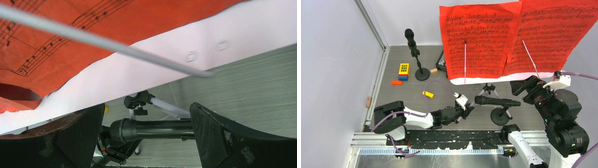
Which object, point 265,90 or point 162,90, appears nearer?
point 265,90

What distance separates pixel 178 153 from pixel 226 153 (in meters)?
0.446

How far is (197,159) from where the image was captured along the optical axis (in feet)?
1.477

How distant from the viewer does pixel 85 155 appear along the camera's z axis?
10.7 cm

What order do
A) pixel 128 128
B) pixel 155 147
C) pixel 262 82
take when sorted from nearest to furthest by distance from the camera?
1. pixel 128 128
2. pixel 262 82
3. pixel 155 147

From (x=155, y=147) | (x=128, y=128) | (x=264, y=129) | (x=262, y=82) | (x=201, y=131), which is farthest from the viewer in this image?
(x=155, y=147)

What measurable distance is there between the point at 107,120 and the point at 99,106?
1.830 ft

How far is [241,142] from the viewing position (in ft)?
0.213

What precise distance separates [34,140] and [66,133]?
0.024 metres

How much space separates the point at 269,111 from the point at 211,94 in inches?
6.09

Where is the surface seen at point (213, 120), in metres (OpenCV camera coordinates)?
(0.040, 0.022, 0.094)

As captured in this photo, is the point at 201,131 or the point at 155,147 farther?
the point at 155,147

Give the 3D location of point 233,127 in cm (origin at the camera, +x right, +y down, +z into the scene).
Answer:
(4.5, 2.3, 8.1)

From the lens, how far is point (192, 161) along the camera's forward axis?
45.5cm

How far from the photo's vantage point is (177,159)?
478 mm

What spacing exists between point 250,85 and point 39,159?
516 mm

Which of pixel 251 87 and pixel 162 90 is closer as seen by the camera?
pixel 251 87

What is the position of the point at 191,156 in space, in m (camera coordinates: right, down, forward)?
(0.130, 0.217, 0.461)

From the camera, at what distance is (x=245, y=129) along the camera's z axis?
0.254 ft

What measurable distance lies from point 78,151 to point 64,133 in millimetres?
23

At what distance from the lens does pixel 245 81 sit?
1.506 ft

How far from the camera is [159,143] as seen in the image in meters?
0.519

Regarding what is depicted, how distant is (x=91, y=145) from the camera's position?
0.115 metres
